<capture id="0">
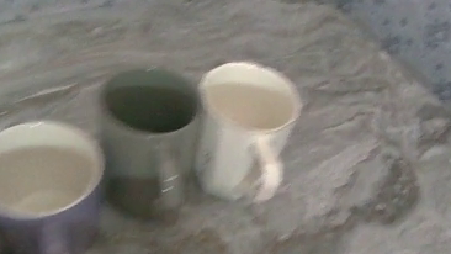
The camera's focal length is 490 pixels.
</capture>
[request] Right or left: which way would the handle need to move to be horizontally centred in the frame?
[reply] Right
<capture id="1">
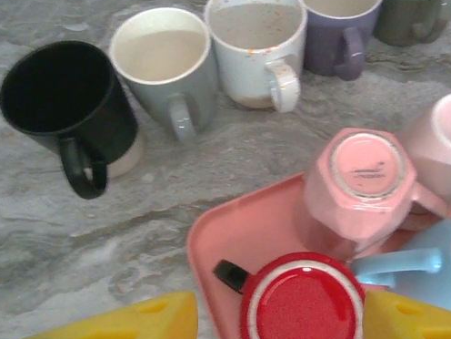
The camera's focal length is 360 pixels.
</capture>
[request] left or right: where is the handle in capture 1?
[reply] Left
